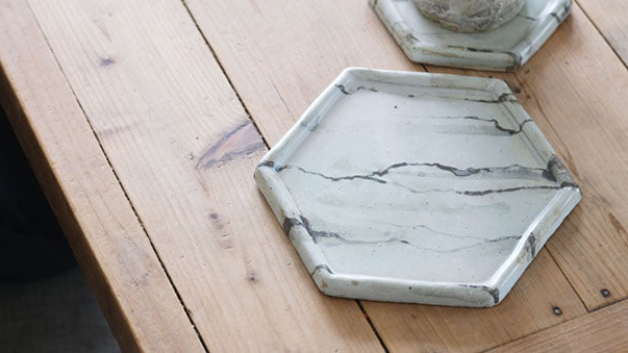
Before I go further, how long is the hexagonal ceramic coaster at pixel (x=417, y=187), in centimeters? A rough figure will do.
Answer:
Probably 16 cm.
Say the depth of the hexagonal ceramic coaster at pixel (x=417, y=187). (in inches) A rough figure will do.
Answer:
It's about 30 in away.
